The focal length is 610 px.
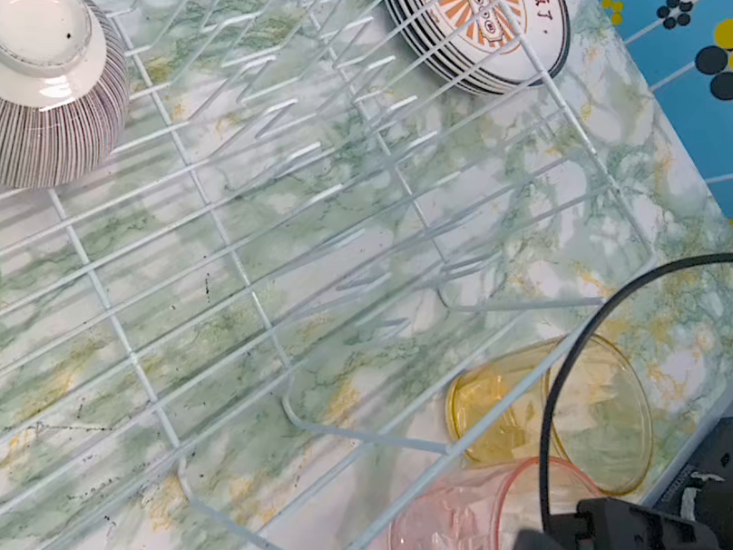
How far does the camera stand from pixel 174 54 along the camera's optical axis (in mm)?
382

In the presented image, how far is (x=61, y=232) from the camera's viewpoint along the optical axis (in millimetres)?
314

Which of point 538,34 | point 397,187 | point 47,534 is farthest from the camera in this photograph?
point 538,34

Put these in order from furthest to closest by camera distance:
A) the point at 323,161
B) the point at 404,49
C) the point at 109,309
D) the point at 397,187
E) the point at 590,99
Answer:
the point at 590,99 → the point at 404,49 → the point at 397,187 → the point at 323,161 → the point at 109,309

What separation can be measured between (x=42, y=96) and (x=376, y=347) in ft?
0.85

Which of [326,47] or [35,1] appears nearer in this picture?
[35,1]

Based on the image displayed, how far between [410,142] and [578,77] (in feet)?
0.78

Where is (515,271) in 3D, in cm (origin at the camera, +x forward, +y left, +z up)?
(52.1, -10.8, 0.5)

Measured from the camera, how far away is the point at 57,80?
25.8 cm

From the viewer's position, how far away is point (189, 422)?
0.34 m

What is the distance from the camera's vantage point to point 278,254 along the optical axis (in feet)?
1.30

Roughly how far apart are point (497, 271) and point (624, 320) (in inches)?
5.42

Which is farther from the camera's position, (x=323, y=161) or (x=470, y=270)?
(x=470, y=270)

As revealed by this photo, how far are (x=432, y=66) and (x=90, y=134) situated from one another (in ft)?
0.98

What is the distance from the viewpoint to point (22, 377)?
0.946ft

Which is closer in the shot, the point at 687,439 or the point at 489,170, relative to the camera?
the point at 489,170

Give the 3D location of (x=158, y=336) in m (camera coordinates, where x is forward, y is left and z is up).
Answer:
(0.337, 0.119, -0.032)

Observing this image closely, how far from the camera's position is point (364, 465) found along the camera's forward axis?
1.311 ft

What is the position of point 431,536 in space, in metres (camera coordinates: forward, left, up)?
(0.417, -0.034, -0.150)

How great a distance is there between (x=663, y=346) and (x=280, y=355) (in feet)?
1.21

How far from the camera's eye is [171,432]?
0.33 m

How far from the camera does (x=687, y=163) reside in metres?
0.71

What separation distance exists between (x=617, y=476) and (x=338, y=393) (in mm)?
244
